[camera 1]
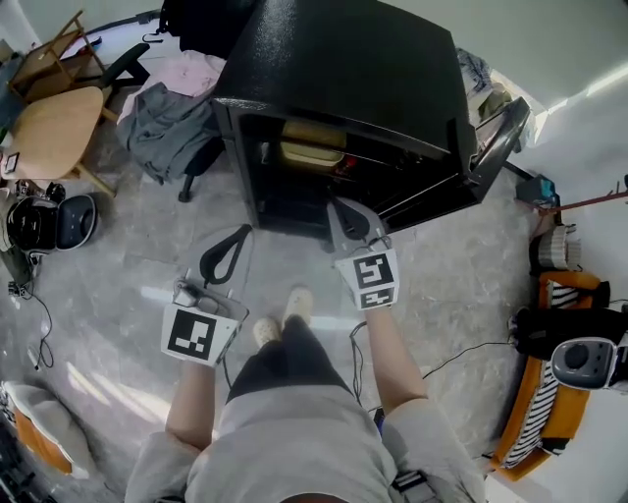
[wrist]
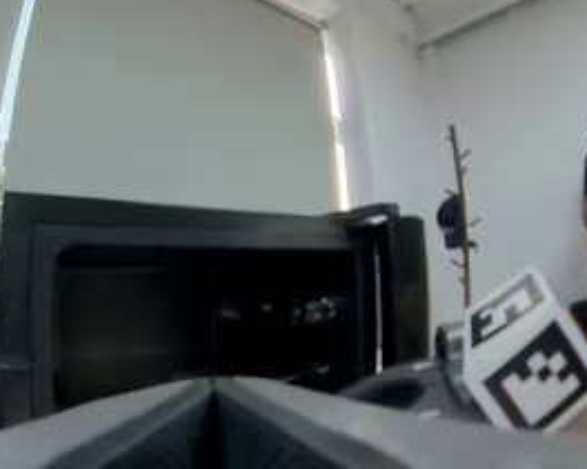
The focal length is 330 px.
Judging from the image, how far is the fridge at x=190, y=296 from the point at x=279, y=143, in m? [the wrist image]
1.41 metres
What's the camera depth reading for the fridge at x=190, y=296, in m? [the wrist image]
0.59 metres
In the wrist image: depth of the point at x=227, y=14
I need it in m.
1.69 metres
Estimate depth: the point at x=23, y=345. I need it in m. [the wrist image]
0.18 metres
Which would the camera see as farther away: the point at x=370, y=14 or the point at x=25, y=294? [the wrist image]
the point at x=370, y=14
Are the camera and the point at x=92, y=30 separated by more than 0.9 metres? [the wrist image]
yes
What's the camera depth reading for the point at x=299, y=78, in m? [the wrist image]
2.03 metres
